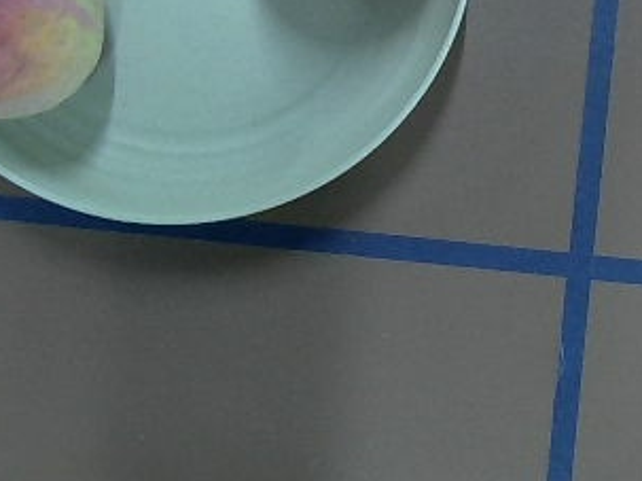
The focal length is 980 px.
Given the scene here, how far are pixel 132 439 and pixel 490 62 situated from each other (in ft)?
0.689

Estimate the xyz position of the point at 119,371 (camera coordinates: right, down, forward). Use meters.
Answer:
(-0.080, 0.053, 0.405)

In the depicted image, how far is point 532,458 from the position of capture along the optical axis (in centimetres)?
38.6

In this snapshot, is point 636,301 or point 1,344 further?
point 1,344

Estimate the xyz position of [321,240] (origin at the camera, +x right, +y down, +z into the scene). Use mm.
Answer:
(0, 0, 400)

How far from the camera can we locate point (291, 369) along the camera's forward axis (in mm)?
398

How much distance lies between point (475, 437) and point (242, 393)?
0.096 m

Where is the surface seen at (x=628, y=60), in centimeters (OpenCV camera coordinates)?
(12.6, -7.4, 39.1)

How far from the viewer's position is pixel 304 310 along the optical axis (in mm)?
399

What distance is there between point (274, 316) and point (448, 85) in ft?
0.386

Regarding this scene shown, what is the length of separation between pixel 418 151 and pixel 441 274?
0.167ft

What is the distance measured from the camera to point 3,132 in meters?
0.394

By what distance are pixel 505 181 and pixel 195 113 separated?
0.417ft

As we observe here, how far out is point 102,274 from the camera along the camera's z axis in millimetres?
408

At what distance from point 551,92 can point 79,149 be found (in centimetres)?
18.9

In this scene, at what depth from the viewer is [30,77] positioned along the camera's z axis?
356 millimetres

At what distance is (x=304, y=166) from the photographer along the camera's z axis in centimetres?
38.2

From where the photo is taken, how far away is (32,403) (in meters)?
0.408

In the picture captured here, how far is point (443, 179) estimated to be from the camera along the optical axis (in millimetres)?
396
